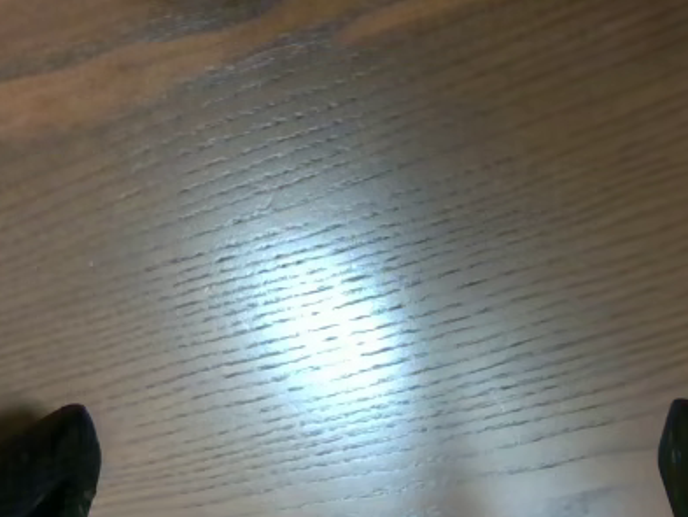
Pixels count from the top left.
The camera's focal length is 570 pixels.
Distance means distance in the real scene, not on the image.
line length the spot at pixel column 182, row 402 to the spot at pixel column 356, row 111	12 cm
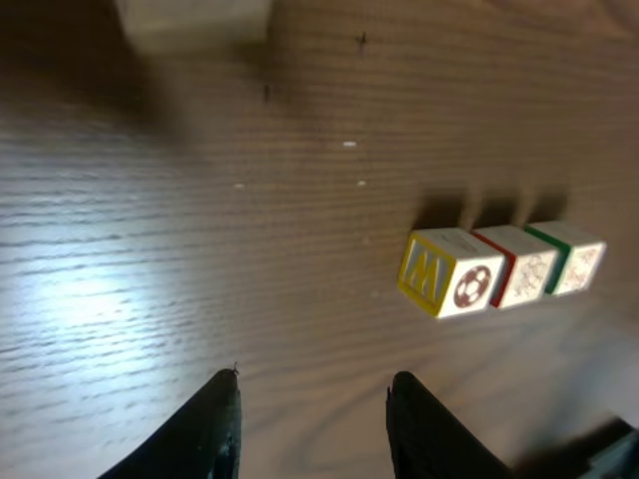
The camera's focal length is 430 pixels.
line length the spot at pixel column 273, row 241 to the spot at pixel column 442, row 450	11 cm
